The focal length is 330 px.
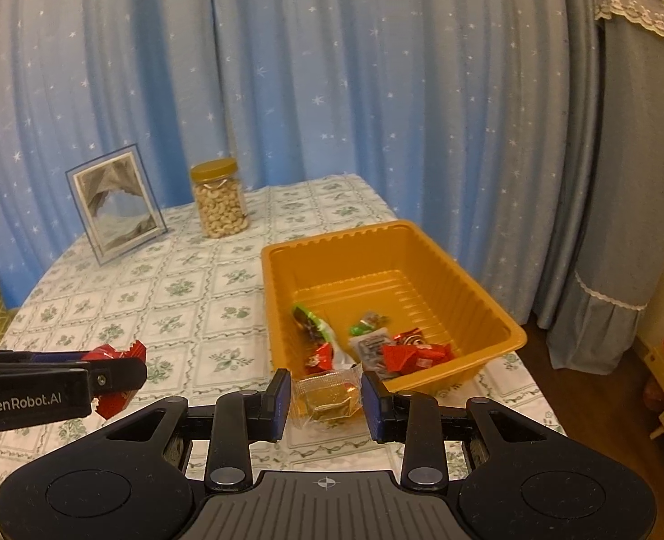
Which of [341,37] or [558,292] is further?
[558,292]

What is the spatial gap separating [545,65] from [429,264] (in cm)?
100.3

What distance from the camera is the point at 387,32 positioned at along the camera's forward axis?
0.776 metres

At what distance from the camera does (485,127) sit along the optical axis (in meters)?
0.944

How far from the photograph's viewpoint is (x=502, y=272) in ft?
4.205

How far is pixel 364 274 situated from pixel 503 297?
1.108 m

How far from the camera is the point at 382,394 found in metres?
0.102

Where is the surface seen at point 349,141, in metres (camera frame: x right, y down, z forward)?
(0.047, -0.348, 0.867)

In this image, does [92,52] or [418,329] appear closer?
[418,329]

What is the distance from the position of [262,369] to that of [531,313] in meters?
1.452

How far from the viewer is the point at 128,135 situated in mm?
766

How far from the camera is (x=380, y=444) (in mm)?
254

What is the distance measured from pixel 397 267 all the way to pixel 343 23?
66.5cm

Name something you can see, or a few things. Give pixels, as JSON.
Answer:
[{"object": "clear-wrapped brown candy", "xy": [327, 394]}]

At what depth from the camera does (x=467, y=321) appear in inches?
12.74

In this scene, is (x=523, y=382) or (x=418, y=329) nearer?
(x=523, y=382)

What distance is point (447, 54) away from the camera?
0.756 m

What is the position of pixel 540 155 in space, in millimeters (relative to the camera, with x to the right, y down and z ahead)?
(738, -421, 988)
